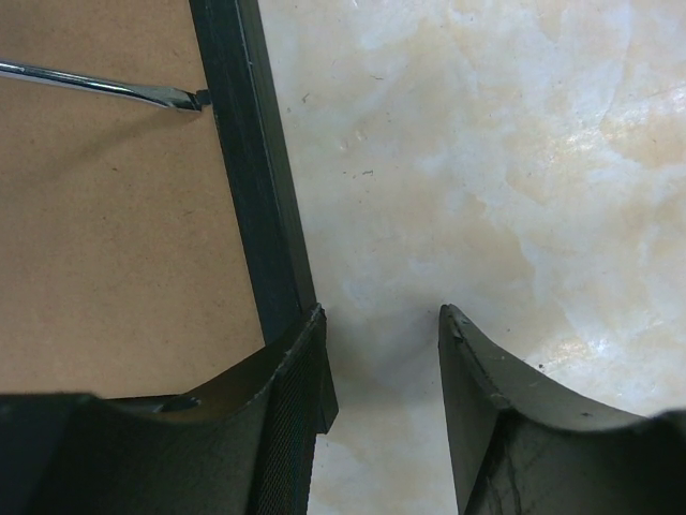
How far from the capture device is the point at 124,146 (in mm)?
167

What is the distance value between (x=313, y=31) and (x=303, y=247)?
0.067 meters

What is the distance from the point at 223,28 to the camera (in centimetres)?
14.4

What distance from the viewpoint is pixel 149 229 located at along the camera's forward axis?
17.2cm

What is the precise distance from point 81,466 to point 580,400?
0.070 m

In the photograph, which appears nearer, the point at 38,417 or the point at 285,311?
the point at 38,417

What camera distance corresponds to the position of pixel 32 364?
0.662 ft

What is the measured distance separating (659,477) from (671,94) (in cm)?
12.4

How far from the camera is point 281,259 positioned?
0.507ft

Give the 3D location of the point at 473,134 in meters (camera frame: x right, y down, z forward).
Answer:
(0.039, -0.037, 0.136)

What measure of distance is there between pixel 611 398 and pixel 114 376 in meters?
0.183

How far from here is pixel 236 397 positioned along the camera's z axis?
3.11 inches

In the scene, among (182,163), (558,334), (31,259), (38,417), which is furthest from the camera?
(31,259)

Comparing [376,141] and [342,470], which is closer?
[376,141]

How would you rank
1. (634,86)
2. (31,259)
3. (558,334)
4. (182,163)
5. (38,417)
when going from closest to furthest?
(38,417) < (634,86) < (558,334) < (182,163) < (31,259)

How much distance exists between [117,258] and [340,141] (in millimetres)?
96

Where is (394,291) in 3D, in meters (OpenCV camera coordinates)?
(0.017, 0.011, 0.153)

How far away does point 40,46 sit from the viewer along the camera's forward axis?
16.8 centimetres

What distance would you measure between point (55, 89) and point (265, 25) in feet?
0.262

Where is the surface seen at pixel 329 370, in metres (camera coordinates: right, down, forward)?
(-0.004, 0.040, 0.164)

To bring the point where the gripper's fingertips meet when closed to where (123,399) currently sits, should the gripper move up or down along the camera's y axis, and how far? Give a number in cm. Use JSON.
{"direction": "down", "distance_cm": 3.8}

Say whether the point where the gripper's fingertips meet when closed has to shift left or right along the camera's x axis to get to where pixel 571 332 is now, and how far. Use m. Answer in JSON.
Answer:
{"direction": "right", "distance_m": 0.059}

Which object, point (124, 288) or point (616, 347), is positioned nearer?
point (616, 347)

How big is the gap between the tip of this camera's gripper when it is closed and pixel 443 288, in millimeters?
22

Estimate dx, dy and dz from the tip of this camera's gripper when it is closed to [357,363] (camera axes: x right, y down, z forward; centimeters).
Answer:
(-0.8, 1.8, 1.4)

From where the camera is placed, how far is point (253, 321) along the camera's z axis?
16.9 centimetres

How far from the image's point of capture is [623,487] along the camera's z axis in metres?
0.038
